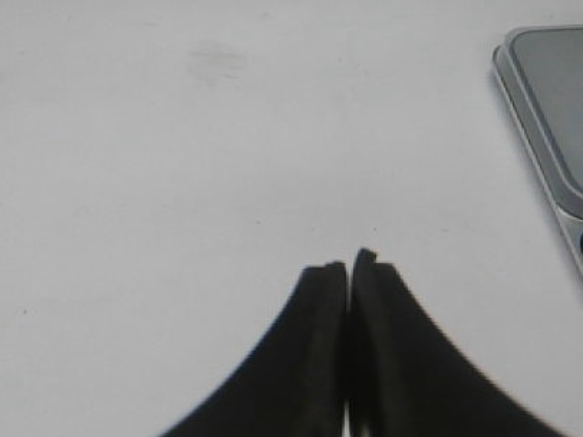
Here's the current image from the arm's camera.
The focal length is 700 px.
Find the distance between the scale at 576,109 and the point at 201,30.
a) 12.3 centimetres b) 116.1 centimetres c) 55.0 centimetres d) 26.0 centimetres
d
I want to know how far the scale at 576,109 is from the camera.
a) 11.8 centimetres b) 6.3 centimetres c) 41.0 centimetres d) 22.0 centimetres
c
Distance of the point at 309,331 from camera < 15 centimetres?
a) Yes b) No
a
